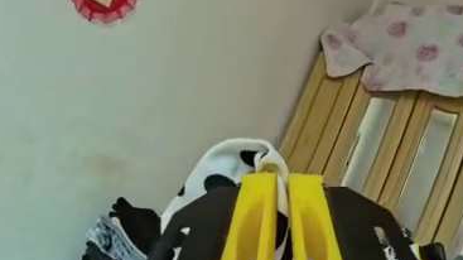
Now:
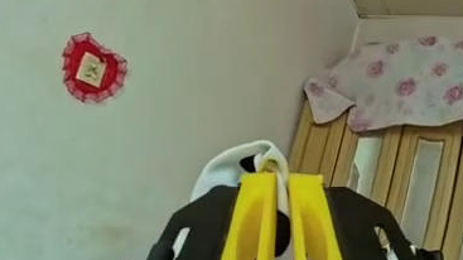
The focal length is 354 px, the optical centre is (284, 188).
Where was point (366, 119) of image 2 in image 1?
[381, 79]
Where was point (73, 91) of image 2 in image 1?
[81, 8]
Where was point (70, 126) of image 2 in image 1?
[74, 45]
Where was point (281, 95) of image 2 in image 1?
[296, 41]
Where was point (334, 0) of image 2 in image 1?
out of view
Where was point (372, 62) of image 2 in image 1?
[395, 22]
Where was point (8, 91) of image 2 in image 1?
[11, 0]
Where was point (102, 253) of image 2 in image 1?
[94, 184]
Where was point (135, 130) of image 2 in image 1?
[143, 57]
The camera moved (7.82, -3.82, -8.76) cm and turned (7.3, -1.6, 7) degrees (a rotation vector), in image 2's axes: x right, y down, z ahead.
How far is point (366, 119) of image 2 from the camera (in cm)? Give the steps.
In image 1: (381, 79)
Lens distortion: too large to triangulate
Depth ~ 260.7 cm
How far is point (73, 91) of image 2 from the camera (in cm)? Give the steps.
In image 1: (81, 8)
Lens distortion: too large to triangulate
Depth ~ 136.6 cm
